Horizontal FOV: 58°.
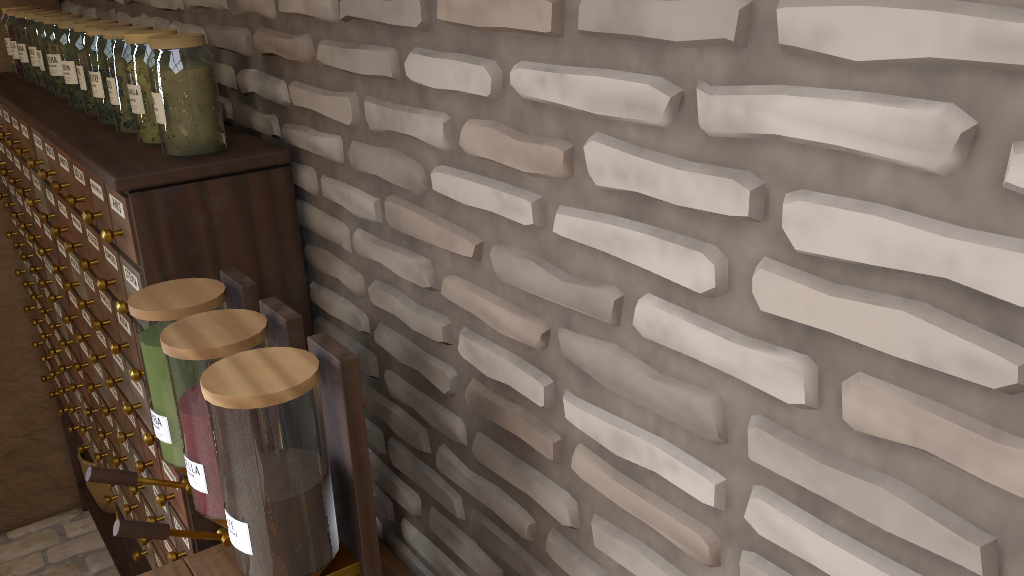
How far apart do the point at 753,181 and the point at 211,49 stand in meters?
1.38

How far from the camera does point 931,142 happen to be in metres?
0.62

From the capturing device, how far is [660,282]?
886 millimetres

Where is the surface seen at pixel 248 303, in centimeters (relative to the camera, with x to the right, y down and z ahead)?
(-39.2, 2.3, 138.5)

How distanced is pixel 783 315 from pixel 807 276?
3.9 cm

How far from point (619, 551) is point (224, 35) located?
1209 millimetres

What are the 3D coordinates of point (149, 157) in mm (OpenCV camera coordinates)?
(-600, -216, 1542)

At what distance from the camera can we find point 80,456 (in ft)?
10.11

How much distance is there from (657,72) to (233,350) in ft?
2.18

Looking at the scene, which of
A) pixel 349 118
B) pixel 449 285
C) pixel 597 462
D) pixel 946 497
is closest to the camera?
pixel 946 497

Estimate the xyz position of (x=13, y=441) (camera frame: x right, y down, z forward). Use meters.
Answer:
(-1.707, 0.526, 3.190)

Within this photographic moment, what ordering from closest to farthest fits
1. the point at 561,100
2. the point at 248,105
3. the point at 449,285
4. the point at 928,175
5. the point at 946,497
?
the point at 928,175 < the point at 946,497 < the point at 561,100 < the point at 449,285 < the point at 248,105

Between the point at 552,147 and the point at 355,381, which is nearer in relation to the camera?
the point at 552,147

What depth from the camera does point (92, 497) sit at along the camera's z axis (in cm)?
322.3

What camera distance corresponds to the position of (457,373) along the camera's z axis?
4.199 ft

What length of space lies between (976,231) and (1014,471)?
0.16 meters

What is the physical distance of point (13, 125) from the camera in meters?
2.36

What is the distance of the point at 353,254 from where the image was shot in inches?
58.35

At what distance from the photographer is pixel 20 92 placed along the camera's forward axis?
94.15 inches

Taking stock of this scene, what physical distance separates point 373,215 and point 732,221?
698mm

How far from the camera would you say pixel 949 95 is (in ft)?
1.99

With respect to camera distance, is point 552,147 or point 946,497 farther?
point 552,147

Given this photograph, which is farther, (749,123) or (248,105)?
(248,105)
